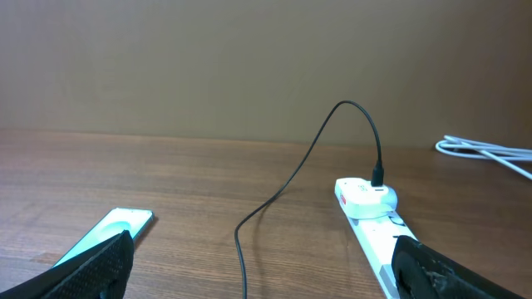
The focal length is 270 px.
1. How far is the white adapter @ [368, 202] from the end effector fingertips (centimeters)? Roughly is fine. Return JSON.
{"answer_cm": 29}
2. is the phone on the gripper's right side
Return JSON.
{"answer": false}
3. Would the phone remain out ahead of the end effector after it moves 40 cm forward? Return JSON.
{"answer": false}
